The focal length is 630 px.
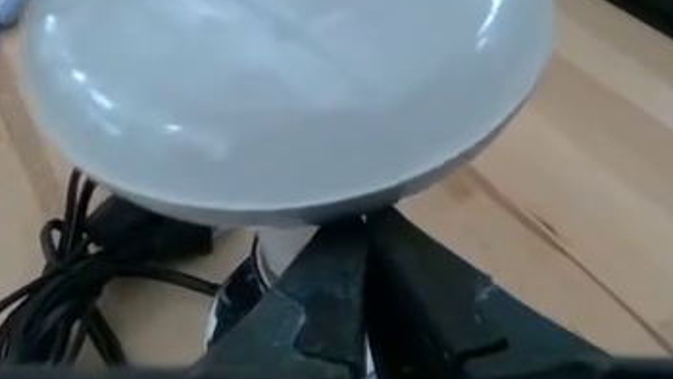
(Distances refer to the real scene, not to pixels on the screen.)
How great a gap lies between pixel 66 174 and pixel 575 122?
0.805 feet

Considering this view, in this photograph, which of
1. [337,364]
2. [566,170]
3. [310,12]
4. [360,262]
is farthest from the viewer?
[566,170]

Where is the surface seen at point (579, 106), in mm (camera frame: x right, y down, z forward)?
(116, -40, 306)

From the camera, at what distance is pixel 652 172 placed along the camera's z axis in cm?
28.1

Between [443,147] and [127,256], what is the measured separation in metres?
0.20

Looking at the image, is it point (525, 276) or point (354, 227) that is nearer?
point (354, 227)

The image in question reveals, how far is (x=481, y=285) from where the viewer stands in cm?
7.7

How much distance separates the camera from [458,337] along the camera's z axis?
65 mm

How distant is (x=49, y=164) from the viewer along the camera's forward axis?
0.30 m

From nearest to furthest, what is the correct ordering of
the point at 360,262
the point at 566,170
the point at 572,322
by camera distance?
the point at 360,262 < the point at 572,322 < the point at 566,170

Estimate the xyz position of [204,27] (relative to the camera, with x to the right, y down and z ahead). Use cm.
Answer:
(-2.2, -2.7, 10.2)

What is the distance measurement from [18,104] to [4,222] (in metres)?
0.08

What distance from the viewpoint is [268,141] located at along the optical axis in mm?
93

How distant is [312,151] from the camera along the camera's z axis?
0.305 ft

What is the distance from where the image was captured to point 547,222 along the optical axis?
0.27 metres

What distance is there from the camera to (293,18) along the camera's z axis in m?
0.10

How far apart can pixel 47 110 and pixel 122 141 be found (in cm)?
1.7

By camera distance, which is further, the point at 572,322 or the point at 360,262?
the point at 572,322

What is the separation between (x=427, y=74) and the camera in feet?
0.32

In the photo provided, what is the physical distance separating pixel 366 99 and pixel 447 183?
7.61 inches

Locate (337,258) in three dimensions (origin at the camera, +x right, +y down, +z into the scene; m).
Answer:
(0.000, 0.009, 0.084)

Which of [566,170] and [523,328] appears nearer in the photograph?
[523,328]

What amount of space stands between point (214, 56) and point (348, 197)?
3.2cm
